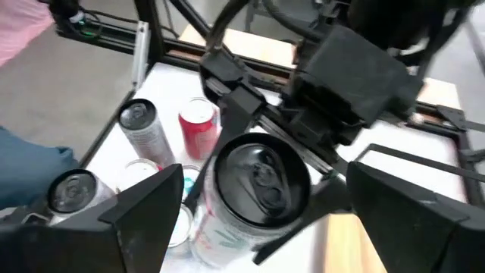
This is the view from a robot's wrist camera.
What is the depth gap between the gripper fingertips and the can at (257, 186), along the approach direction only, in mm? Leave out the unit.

11

